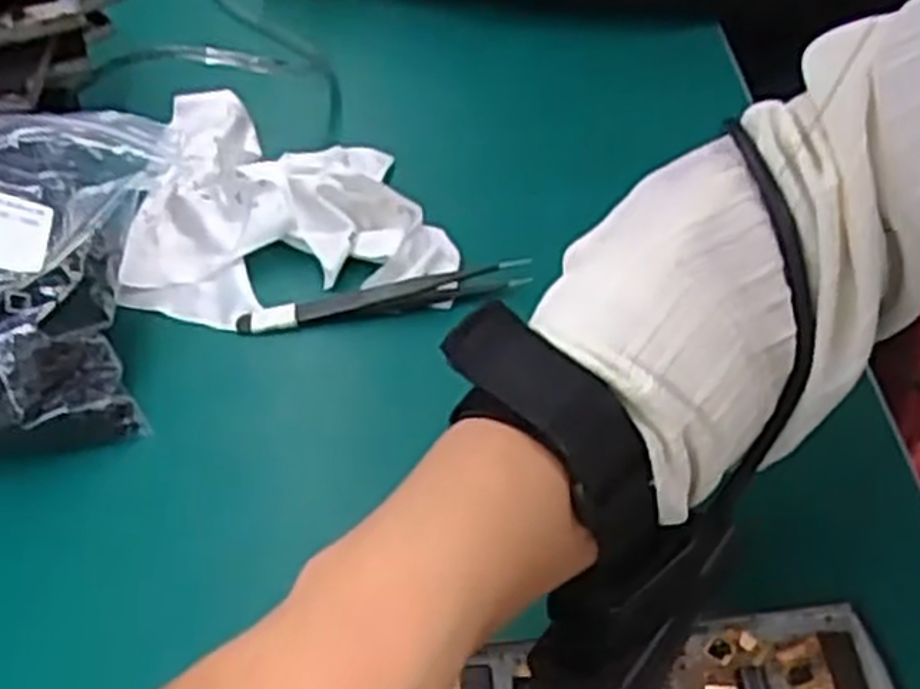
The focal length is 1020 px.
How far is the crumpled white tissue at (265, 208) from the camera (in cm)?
49.9
